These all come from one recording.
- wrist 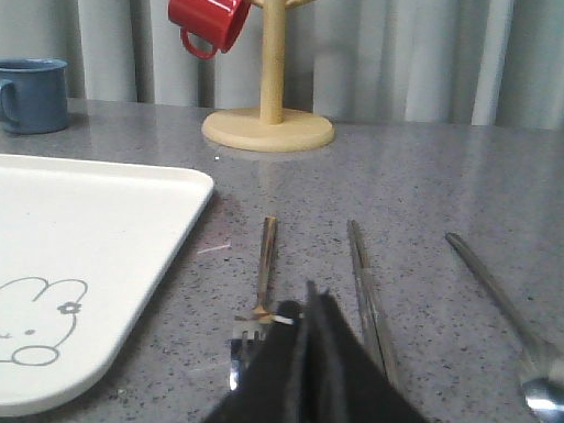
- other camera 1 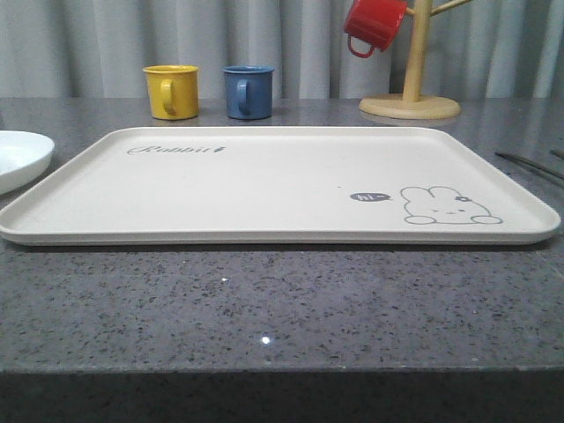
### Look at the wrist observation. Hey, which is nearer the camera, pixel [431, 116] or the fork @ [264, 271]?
the fork @ [264, 271]

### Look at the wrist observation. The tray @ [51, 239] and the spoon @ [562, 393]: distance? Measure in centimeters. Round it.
30 cm

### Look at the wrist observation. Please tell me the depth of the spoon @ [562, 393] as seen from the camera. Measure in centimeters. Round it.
24 cm

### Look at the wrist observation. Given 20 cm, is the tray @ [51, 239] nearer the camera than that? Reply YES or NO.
NO

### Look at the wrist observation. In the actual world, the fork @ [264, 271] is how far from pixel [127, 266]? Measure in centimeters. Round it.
8 cm

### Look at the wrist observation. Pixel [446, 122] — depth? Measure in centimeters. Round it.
69 cm

